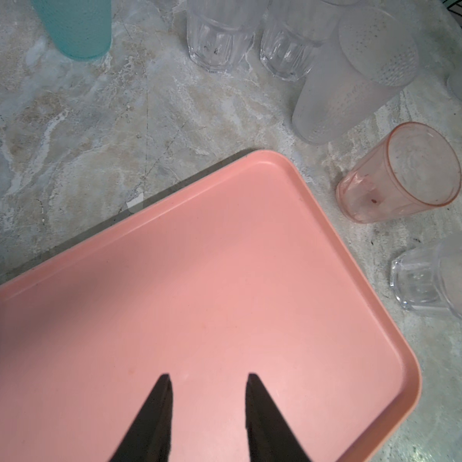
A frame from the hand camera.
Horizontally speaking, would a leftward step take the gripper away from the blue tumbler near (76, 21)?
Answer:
no
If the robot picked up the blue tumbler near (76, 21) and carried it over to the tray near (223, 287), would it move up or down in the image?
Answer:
down
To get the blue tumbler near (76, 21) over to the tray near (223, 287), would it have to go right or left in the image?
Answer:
right
